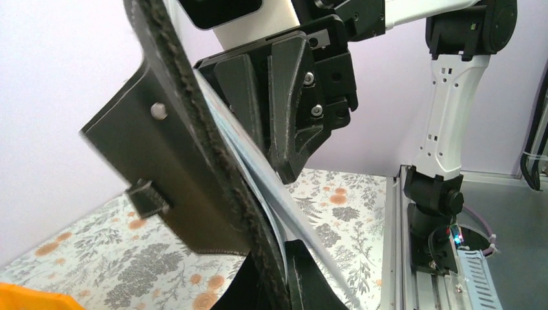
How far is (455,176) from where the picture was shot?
0.46 m

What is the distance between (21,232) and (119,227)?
0.599 ft

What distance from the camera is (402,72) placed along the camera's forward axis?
28.82 inches

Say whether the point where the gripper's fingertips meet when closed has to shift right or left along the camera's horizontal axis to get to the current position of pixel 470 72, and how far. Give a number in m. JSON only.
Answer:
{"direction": "right", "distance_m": 0.272}

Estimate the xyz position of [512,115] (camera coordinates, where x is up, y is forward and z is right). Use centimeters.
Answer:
(9.6, 68.1, 58.4)

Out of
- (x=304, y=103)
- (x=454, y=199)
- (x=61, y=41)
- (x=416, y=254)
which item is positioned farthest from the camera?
(x=61, y=41)

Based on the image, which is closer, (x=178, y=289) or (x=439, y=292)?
(x=439, y=292)

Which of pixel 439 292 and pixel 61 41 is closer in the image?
pixel 439 292

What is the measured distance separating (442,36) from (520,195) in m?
0.50

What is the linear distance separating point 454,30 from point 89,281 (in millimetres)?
719

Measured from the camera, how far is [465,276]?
45.6cm

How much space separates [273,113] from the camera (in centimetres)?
12.7

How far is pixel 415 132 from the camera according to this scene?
778 mm

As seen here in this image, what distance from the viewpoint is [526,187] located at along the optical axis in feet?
2.23

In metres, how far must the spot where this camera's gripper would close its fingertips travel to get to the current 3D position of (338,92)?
0.12

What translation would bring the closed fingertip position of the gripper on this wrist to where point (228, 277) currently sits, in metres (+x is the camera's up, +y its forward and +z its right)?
(-0.184, 0.400, -0.085)

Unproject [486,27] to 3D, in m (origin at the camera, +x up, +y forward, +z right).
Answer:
(0.160, 0.348, 0.267)

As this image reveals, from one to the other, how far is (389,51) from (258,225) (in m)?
0.78

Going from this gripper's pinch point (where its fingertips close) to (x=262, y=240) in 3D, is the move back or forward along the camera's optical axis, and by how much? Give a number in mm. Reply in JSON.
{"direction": "back", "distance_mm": 32}

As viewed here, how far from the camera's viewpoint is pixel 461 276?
452 millimetres

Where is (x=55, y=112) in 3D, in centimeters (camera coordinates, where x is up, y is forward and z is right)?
(9.4, 61.8, -49.2)

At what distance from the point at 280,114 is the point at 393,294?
0.44 meters

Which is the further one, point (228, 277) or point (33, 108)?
point (33, 108)

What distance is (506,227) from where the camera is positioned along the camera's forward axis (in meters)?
0.56

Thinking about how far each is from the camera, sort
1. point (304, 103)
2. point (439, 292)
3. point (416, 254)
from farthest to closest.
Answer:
point (416, 254) > point (439, 292) > point (304, 103)

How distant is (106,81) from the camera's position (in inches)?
28.58
